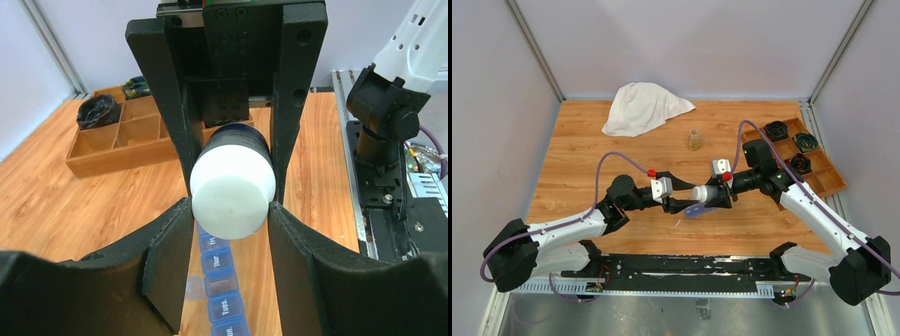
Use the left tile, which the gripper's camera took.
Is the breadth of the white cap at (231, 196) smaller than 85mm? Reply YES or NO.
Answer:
YES
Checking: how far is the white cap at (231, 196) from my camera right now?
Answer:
135mm
